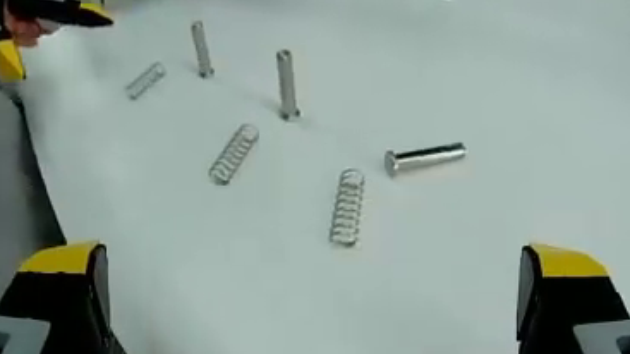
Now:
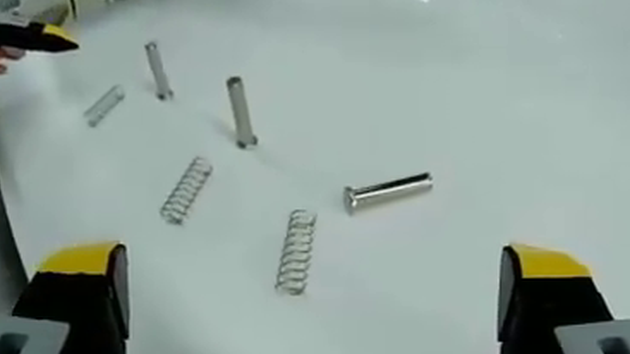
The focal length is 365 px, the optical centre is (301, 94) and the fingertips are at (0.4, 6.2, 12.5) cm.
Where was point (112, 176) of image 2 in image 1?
[156, 142]
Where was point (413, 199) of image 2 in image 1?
[448, 166]
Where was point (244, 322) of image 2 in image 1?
[295, 274]
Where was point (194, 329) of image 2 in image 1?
[244, 282]
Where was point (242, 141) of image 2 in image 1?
[286, 113]
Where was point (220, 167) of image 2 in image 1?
[266, 135]
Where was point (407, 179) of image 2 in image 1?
[443, 147]
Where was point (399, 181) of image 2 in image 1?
[435, 148]
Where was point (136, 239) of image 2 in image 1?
[182, 199]
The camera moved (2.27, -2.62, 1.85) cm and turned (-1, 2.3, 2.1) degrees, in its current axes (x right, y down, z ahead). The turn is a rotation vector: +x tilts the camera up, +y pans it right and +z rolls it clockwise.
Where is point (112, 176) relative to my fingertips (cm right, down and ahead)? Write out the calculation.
In image 1: (156, 142)
Lens distortion: too large to triangulate
Estimated depth ~ 26.5 cm
Right of the camera ~ -15.5 cm
Down from the camera ~ 6.6 cm
Offset = (right, down, depth) - fingertips = (-15.5, 6.6, 26.5) - (0.4, 6.2, 12.5) = (-15.9, 0.4, 14.0) cm
Between the fingers? no
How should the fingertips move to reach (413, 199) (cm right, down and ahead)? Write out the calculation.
In image 1: (448, 166)
Lens distortion: small
With the camera's turn undone = (448, 166) rotated by (1, -2.3, -2.1) degrees = (433, 153)
Shift in y = 153 - 199 = -46 px
Pixels from centre = 153 - 94 = 59 px
Depth = (focal length * move down - pixels from centre * move ahead) / shift = (365 * (-2.62) - 59 * 1.85) / (-46) = (-956.3 - 109.15) / (-46) = -1065.45 / (-46) = 23.2 cm
Right of the camera ~ 7.6 cm
Down from the camera ~ 7.1 cm
Offset = (right, down, depth) - fingertips = (7.6, 7.1, 23.2) - (0.4, 6.2, 12.5) = (7.2, 0.9, 10.7) cm
Between the fingers? no
